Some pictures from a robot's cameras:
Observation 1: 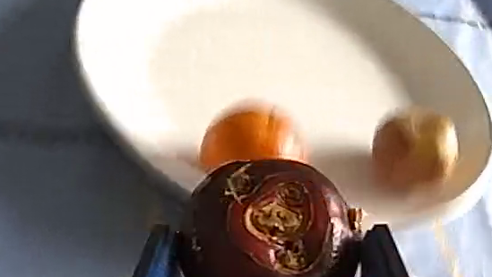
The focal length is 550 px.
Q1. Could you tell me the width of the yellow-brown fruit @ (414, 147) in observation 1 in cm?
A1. A gripper closing on the yellow-brown fruit @ (414, 147) in observation 1 needs an opening of about 4.7 centimeters.

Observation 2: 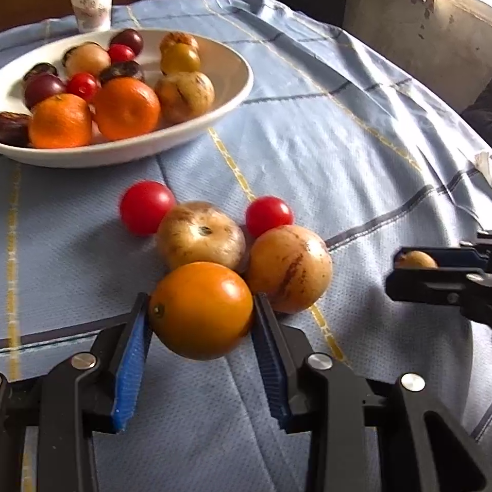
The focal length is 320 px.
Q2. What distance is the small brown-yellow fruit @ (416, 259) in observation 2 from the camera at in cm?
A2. The z-distance from the camera to the small brown-yellow fruit @ (416, 259) in observation 2 is 13.9 centimeters.

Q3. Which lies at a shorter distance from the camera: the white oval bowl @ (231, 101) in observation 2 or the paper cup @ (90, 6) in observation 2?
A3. Of the white oval bowl @ (231, 101) in observation 2 and the paper cup @ (90, 6) in observation 2, the shallower in depth is the white oval bowl.

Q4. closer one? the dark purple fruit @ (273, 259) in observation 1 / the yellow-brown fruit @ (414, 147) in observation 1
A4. Of the dark purple fruit @ (273, 259) in observation 1 and the yellow-brown fruit @ (414, 147) in observation 1, the lower depth value goes to the dark purple fruit.

